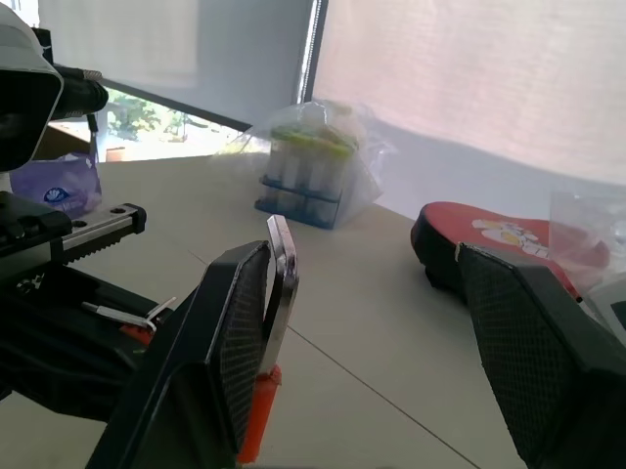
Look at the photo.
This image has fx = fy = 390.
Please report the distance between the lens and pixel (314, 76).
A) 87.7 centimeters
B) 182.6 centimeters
A) 87.7 centimeters
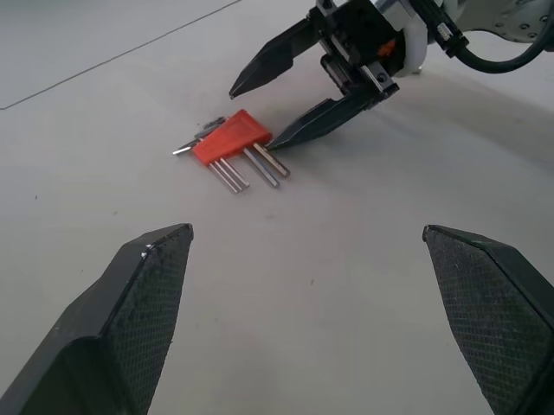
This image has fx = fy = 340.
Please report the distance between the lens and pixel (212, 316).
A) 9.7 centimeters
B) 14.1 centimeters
B) 14.1 centimeters
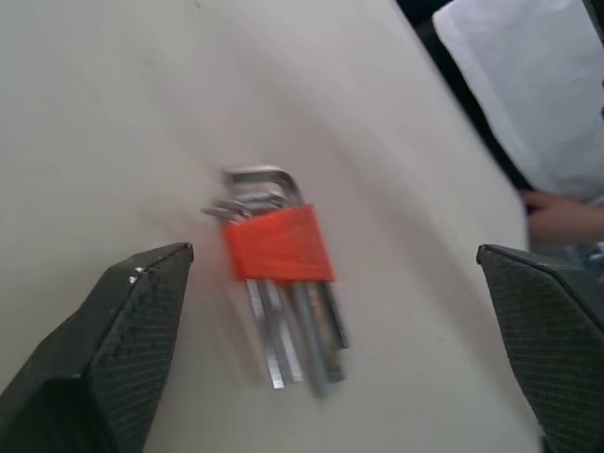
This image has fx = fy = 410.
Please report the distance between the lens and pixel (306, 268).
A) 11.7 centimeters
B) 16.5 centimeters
A) 11.7 centimeters
